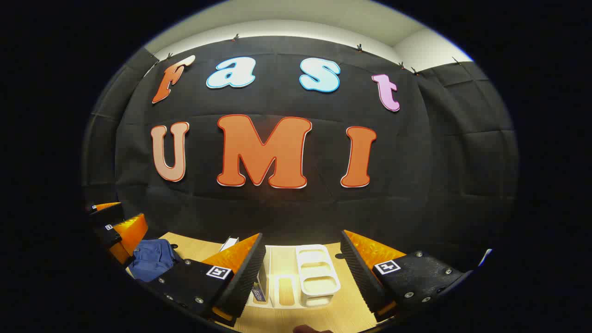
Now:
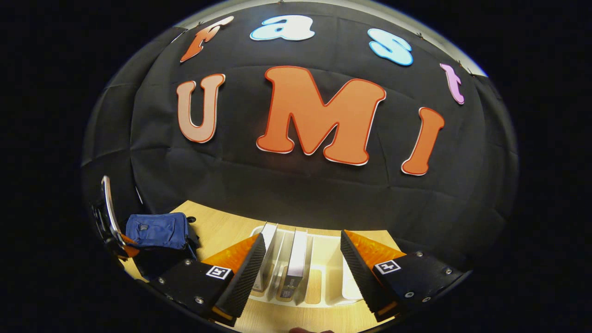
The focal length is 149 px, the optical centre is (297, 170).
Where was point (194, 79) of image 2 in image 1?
[165, 124]
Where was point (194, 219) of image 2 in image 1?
[176, 246]
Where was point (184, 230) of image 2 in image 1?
[170, 253]
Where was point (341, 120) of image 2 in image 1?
[277, 154]
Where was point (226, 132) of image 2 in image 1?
[194, 171]
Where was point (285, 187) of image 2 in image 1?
[245, 213]
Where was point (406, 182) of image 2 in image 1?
[352, 194]
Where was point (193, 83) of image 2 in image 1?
[164, 128]
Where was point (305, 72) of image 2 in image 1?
[246, 118]
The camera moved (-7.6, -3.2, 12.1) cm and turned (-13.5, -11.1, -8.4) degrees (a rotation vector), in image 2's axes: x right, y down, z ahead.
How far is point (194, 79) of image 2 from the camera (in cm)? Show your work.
In image 1: (165, 124)
Lens distortion: too large to triangulate
Estimated depth ≈ 37.5 cm
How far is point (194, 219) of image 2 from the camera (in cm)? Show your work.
In image 1: (176, 246)
Lens distortion: too large to triangulate
Estimated depth ≈ 55.1 cm
